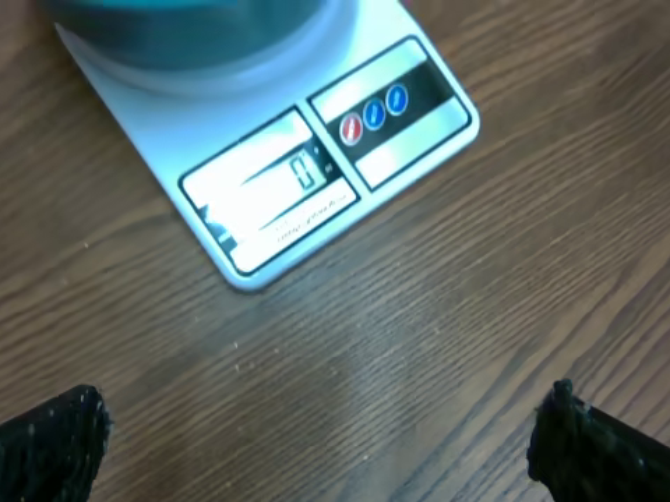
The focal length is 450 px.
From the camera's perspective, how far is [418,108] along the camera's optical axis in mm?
228

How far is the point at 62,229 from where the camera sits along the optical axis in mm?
218

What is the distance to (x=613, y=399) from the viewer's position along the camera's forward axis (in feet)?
0.743

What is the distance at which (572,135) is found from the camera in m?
0.253

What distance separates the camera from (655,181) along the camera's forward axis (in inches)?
9.92

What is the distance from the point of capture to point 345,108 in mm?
221

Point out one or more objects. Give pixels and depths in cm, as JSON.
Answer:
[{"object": "scale", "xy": [298, 181], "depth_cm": 21.4}]

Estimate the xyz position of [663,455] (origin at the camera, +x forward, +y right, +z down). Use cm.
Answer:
(6.7, 4.9, 3.0)

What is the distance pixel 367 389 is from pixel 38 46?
0.246m

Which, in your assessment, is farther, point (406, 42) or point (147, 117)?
point (406, 42)

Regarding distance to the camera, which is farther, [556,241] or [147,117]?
[556,241]

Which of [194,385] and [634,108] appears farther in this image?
[634,108]

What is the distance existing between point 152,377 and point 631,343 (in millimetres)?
238

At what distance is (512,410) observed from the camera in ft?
0.724

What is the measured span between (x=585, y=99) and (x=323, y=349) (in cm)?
20.4

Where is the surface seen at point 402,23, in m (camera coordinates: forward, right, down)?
(0.231, 0.035, -0.117)

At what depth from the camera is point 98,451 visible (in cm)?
9.3

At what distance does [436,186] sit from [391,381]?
0.336 feet
